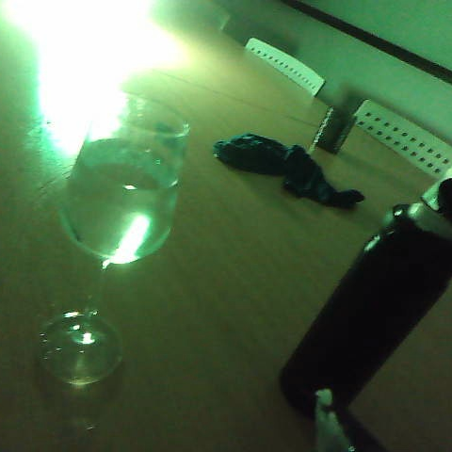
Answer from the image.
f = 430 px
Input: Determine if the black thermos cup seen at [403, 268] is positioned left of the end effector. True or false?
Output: false
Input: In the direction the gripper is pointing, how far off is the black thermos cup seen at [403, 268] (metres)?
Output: 0.186
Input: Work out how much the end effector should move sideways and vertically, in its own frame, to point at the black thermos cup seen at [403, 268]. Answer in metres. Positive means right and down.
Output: (0.157, 0.092)
